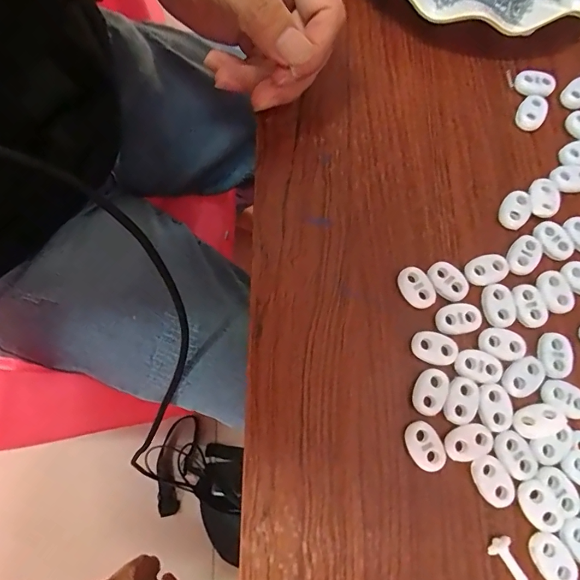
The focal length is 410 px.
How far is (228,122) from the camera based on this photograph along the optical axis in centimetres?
39.7

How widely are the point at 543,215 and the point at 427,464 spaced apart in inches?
5.74

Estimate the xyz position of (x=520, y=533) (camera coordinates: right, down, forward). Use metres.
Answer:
(0.105, 0.111, 0.186)

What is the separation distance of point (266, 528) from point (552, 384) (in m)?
0.154

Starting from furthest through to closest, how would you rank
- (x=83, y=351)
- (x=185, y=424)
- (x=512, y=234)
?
1. (x=185, y=424)
2. (x=83, y=351)
3. (x=512, y=234)

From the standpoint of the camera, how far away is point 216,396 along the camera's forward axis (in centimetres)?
31.8

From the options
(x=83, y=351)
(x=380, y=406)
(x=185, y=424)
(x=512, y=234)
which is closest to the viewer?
(x=380, y=406)

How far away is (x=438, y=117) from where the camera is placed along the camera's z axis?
0.802 feet

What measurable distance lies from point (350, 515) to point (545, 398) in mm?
111

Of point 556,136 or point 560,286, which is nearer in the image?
point 560,286

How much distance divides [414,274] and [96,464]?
66.1 cm

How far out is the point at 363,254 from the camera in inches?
8.75

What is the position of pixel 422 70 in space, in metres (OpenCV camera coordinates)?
(0.082, -0.135, 0.253)

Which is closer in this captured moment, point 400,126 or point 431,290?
point 431,290

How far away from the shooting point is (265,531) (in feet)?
0.620

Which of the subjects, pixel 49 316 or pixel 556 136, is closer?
pixel 556 136

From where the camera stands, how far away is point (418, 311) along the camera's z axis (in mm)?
213

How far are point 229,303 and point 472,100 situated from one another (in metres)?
0.224

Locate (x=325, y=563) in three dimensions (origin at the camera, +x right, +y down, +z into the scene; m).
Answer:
(0.016, 0.124, 0.186)

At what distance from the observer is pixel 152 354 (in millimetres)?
322

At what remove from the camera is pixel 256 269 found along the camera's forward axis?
8.76 inches

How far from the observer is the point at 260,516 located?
0.191 metres

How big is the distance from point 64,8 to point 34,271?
0.669ft
